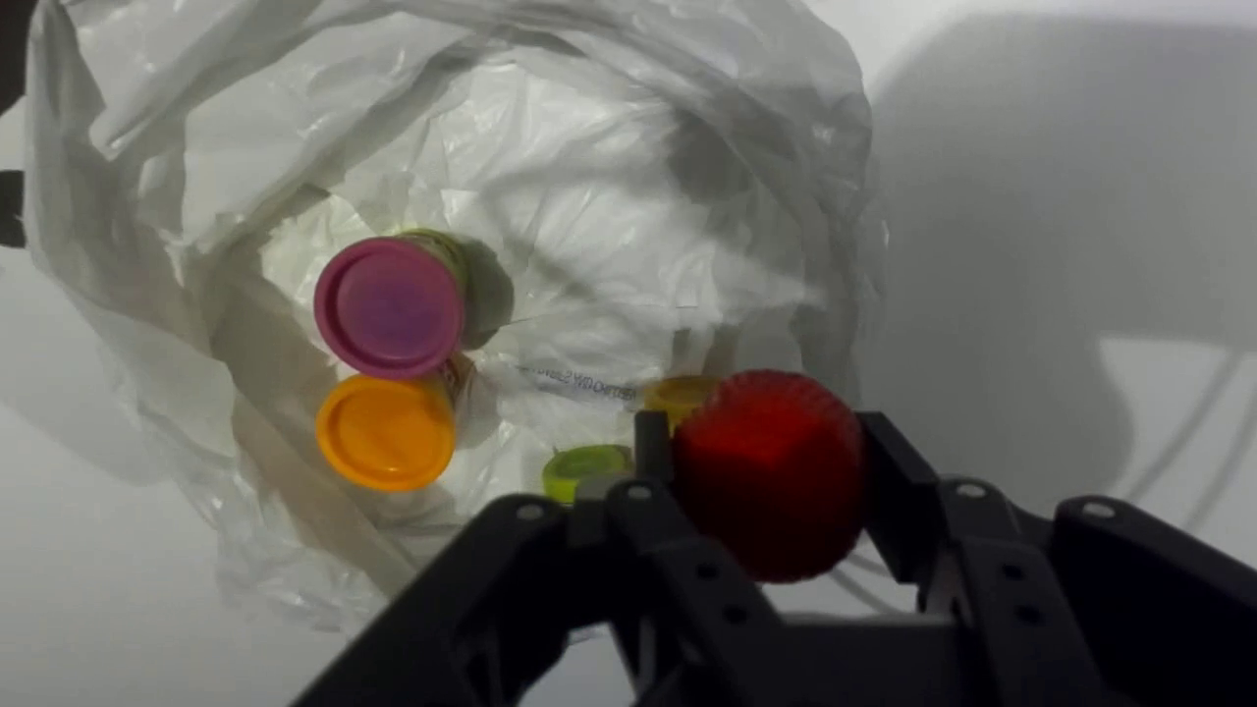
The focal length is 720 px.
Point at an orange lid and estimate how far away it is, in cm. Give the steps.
Pixel: (386, 418)
Opposite edges: (316, 431), (454, 435)
Size in the image = √((454 - 316)² + (435 - 431)²) = 138 px
Real size ≈ 5.0 cm
Distance from the camera = focal length × real size / size in the image = 720 × 5.0 / 138 = 26.1 cm
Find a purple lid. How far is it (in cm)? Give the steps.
Pixel: (386, 293)
Opposite edges: (336, 255), (442, 362)
Size in the image = √((442 - 336)² + (362 - 255)²) = 151 px
Real size ≈ 5.1 cm
Distance from the camera = focal length × real size / size in the image = 720 × 5.1 / 151 = 24.3 cm
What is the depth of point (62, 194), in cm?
22.2
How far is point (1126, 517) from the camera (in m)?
0.116
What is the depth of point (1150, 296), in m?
0.320
